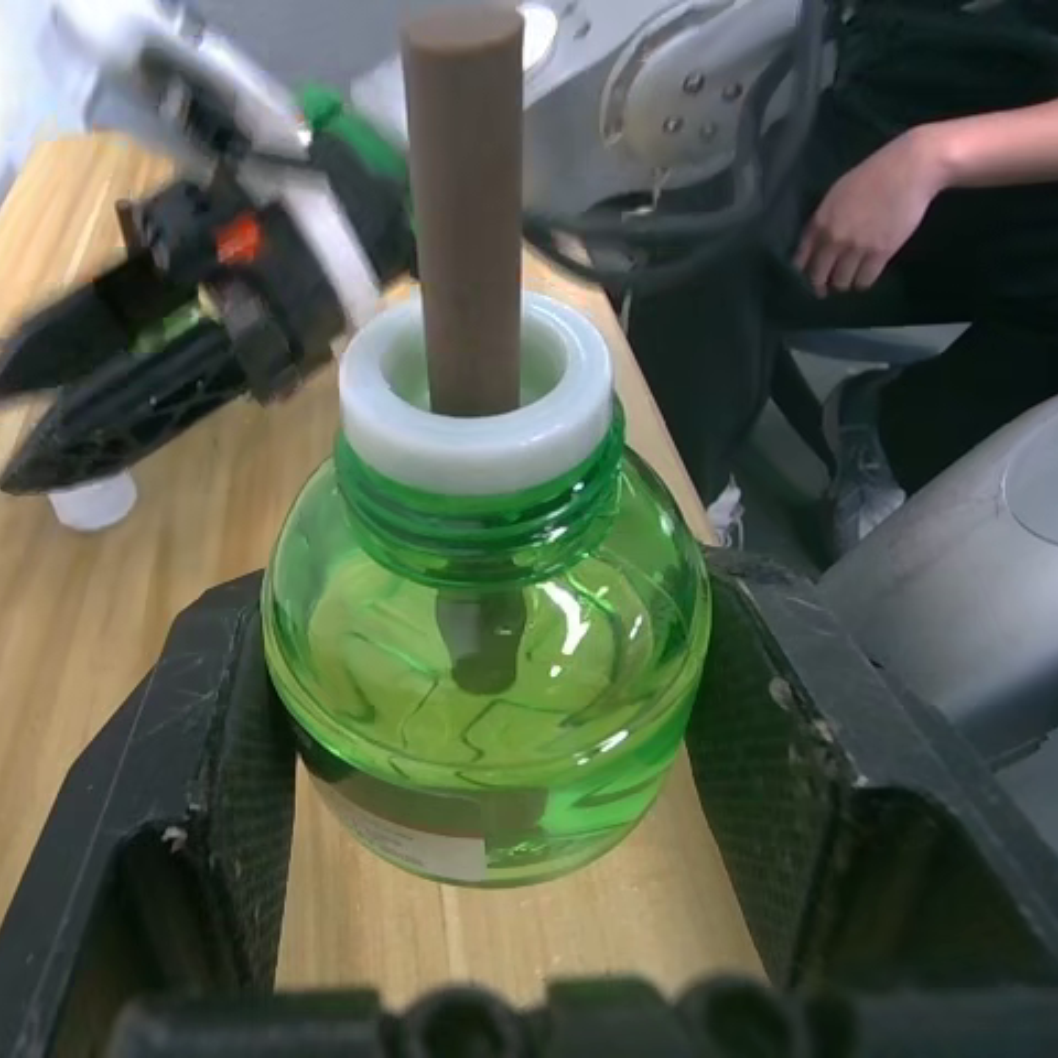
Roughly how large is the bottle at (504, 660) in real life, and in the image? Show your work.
Actual span ~ 5.2 cm
Edge pixels: (357, 337), (595, 858)
Span in the image = sqrt((595 - 357)**2 + (858 - 337)**2) = 573 px
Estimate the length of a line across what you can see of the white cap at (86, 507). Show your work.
Actual span ~ 2.5 cm
Edge pixels: (58, 515), (135, 494)
Span in the image = sqrt((135 - 58)**2 + (515 - 494)**2) = 80 px
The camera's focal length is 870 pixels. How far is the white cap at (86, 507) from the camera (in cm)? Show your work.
Depth = focal length * actual span / span in the image = 870 * 2.5 / 80 = 27.2 cm
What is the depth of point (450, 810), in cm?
7.3
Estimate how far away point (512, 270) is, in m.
0.062
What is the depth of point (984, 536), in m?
0.331
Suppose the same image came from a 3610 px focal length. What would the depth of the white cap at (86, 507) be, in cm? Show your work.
Depth = focal length * actual span / span in the image = 3610 * 2.5 / 80 = 112.8 cm
